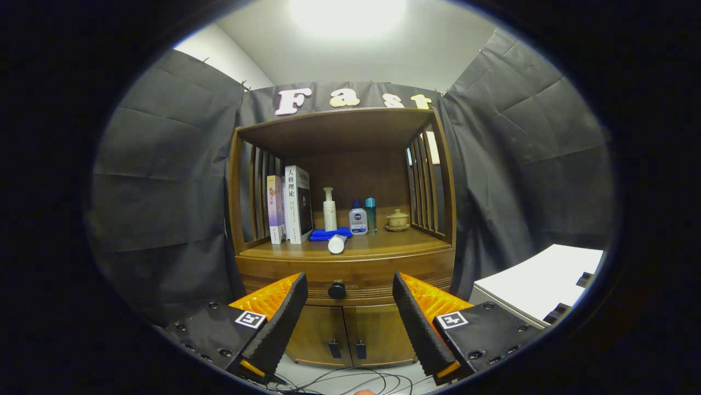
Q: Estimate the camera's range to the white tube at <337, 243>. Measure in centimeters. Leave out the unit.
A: 39.2
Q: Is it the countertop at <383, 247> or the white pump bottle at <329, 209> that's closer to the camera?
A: countertop
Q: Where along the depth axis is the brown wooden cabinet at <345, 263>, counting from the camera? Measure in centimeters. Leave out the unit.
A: 36.4
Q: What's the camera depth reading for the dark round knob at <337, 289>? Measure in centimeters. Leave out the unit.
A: 33.4
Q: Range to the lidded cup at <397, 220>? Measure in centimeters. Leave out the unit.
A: 61.7
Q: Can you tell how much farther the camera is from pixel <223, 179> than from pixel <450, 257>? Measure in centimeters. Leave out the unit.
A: 48.8
